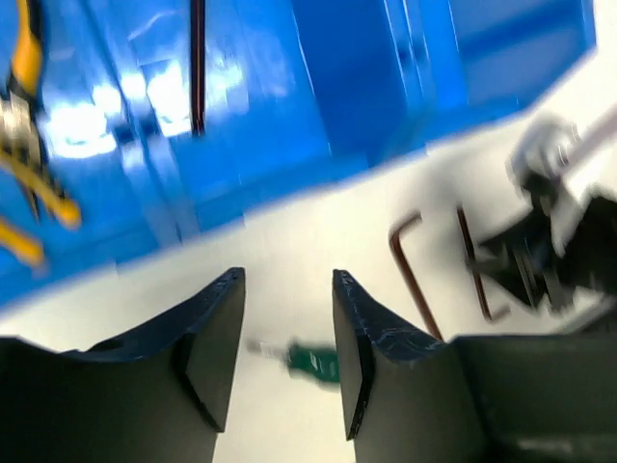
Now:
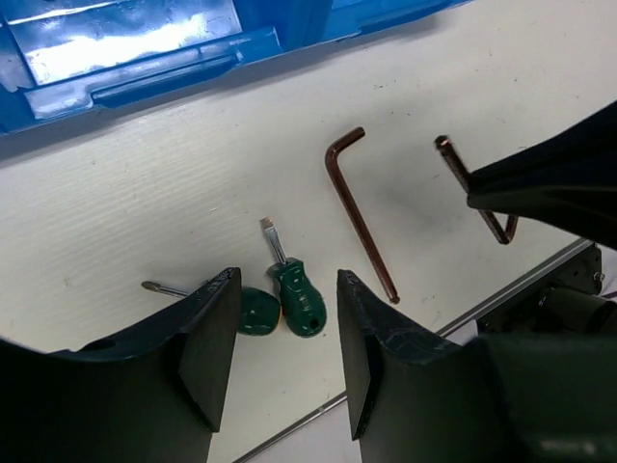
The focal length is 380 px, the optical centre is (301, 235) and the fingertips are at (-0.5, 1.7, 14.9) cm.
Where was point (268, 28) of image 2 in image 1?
[360, 154]
